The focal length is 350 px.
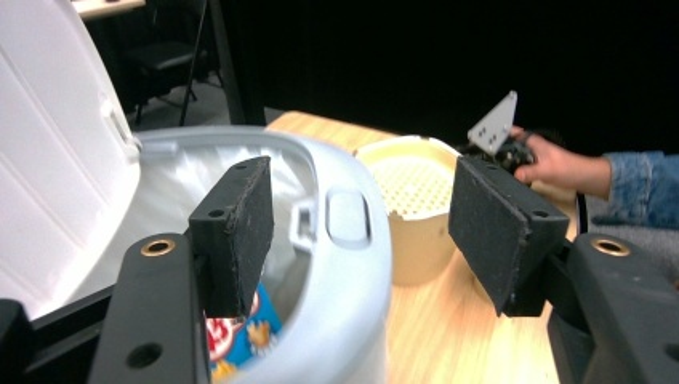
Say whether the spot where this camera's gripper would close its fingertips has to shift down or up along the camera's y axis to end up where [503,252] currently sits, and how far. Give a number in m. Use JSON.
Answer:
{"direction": "down", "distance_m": 0.019}

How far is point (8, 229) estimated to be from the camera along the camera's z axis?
0.15 meters

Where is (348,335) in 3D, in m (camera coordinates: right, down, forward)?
(0.003, 0.054, 0.131)

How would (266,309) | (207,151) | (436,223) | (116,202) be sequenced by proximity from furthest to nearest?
(436,223) > (266,309) > (207,151) > (116,202)

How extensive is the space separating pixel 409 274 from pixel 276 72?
1.38 meters

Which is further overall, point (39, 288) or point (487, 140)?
point (487, 140)

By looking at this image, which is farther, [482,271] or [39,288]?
[39,288]

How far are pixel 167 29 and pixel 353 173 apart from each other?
2487 mm

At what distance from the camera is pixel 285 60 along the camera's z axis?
1504 mm

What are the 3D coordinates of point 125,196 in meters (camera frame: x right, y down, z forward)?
(-0.143, 0.002, 0.231)

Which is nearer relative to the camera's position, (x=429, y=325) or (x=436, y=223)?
(x=436, y=223)

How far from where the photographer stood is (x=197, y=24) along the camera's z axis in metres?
2.12

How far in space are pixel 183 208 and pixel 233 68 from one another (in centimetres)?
143.4

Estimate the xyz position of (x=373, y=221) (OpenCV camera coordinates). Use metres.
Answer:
(0.017, 0.015, 0.176)

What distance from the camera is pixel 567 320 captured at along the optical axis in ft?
0.23

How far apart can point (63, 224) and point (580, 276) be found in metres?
0.22

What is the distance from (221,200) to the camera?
0.263ft

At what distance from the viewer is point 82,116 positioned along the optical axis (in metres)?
0.20

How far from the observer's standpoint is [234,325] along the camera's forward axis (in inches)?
11.71

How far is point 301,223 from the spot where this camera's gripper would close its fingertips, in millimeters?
79

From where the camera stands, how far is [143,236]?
10.44 inches

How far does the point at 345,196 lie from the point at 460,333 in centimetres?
28.7

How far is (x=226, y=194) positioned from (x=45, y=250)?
15.0 centimetres

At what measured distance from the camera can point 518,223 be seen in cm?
7.5

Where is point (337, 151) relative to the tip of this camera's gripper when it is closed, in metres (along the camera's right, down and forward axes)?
(-0.006, -0.022, 0.116)

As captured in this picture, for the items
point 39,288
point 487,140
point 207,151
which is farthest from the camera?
point 487,140

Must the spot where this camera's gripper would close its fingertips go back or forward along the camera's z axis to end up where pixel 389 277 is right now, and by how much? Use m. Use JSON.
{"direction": "forward", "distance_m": 0.045}
